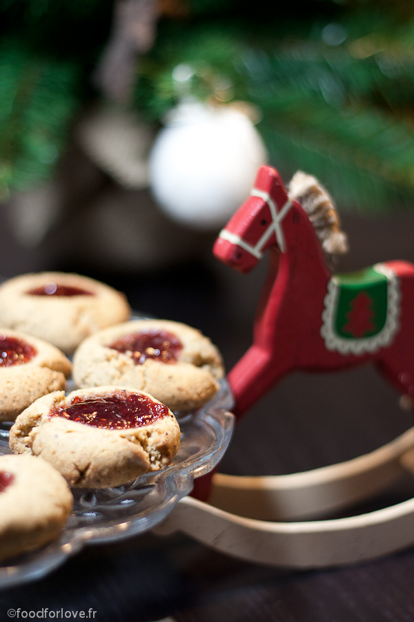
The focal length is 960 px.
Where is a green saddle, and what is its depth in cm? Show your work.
Position in the image: (361, 309)
Edge pixels: (339, 350), (385, 265)
Size in pixels = √((385 − 339)² + (350 − 265)²) = 97 px
Real size ≈ 3.7 cm
Depth = focal length × real size / size in pixels = 960 × 3.7 / 97 = 36.6 cm
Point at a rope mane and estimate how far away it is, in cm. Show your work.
Position in the image: (319, 211)
Edge pixels: (297, 172), (343, 253)
Size in pixels = √((343 − 297)² + (253 − 172)²) = 93 px
Real size ≈ 3.4 cm
Depth = focal length × real size / size in pixels = 960 × 3.4 / 93 = 35.1 cm
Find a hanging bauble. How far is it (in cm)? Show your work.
Position in the image: (204, 162)
Edge pixels: (182, 223), (228, 104)
Size in pixels = √((228 − 182)² + (223 − 104)²) = 128 px
Real size ≈ 5.7 cm
Depth = focal length × real size / size in pixels = 960 × 5.7 / 128 = 42.8 cm
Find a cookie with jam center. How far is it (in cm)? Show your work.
Position in the image: (99, 434)
Edge pixels: (10, 431), (179, 437)
Size in pixels = √((179 − 10)² + (437 − 431)²) = 169 px
Real size ≈ 5.1 cm
Depth = focal length × real size / size in pixels = 960 × 5.1 / 169 = 29.0 cm
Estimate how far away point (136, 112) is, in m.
0.453
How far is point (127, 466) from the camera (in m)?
0.286
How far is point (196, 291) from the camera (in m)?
0.571
